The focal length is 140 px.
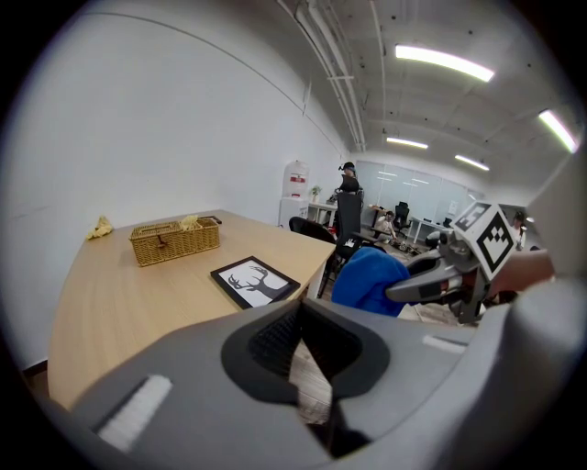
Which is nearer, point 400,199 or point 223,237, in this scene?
point 223,237

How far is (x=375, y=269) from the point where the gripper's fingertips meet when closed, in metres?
0.128

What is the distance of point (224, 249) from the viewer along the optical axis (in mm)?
495

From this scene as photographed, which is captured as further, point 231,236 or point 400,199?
point 400,199

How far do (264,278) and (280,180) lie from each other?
5.163 feet

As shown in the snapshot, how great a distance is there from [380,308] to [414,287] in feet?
0.201

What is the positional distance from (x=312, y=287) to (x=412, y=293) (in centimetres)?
64.7

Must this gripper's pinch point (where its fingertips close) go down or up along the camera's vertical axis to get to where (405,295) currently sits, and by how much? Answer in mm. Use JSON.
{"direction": "down", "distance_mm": 28}

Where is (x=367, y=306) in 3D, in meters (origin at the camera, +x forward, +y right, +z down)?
(0.179, 0.109, 0.107)

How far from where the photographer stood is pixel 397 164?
3667 mm

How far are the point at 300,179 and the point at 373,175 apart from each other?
386.1 centimetres

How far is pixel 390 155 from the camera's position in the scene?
3.744m

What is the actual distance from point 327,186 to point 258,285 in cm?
329.4

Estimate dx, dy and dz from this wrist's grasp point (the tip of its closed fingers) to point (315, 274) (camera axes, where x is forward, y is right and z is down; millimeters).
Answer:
(327, 60, 78)

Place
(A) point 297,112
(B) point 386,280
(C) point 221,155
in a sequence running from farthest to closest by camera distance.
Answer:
(A) point 297,112 > (C) point 221,155 > (B) point 386,280

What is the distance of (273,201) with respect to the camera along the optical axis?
1702mm

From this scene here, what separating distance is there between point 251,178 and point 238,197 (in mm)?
247

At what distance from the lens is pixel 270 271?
394mm

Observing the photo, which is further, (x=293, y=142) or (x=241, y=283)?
(x=293, y=142)

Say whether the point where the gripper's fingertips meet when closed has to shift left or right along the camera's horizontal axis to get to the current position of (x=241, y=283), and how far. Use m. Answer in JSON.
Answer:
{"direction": "left", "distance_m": 0.141}

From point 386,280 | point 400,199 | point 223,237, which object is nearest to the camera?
point 386,280

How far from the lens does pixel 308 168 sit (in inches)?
68.18

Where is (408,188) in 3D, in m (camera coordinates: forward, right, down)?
(3.578, 3.690, -1.491)

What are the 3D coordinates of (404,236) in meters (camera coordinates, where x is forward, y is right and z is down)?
(3.672, 3.455, 0.049)

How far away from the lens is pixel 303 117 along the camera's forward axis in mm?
1698

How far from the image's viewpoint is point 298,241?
64.8 cm

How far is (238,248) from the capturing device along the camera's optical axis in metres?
0.517
